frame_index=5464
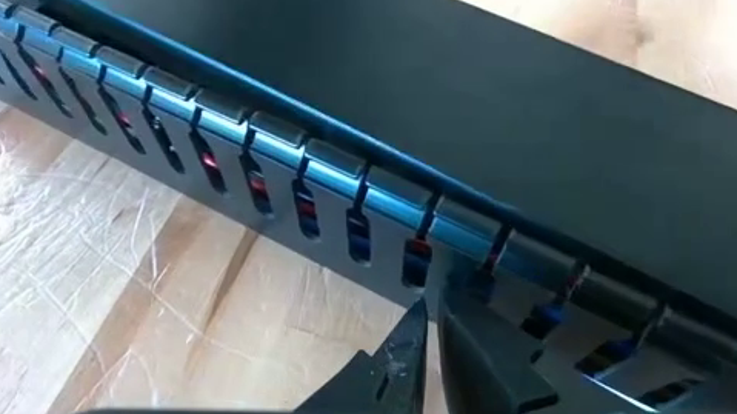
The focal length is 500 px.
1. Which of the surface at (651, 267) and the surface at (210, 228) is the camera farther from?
The surface at (210, 228)
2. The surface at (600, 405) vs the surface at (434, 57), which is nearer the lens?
The surface at (600, 405)
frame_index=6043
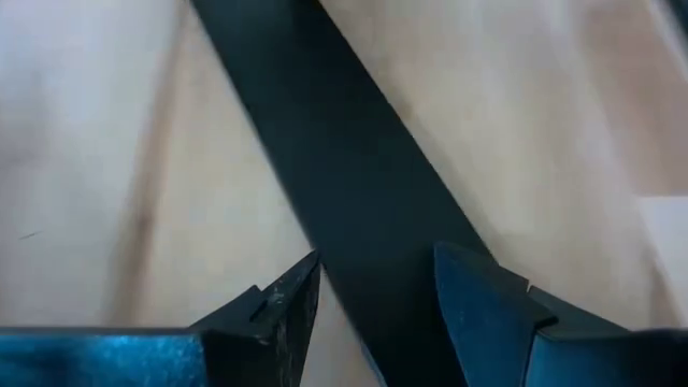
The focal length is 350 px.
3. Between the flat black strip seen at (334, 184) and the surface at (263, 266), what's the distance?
Approx. 3.7 cm
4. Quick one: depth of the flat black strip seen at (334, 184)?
Approx. 12.5 cm
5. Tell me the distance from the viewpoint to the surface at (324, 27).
Approx. 15.2 cm
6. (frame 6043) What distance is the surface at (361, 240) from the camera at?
Approx. 11.8 cm
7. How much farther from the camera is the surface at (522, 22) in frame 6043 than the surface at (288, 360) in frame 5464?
4.2 cm
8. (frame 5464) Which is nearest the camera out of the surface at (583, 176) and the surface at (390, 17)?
The surface at (583, 176)
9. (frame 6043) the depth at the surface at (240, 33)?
Approx. 14.8 cm
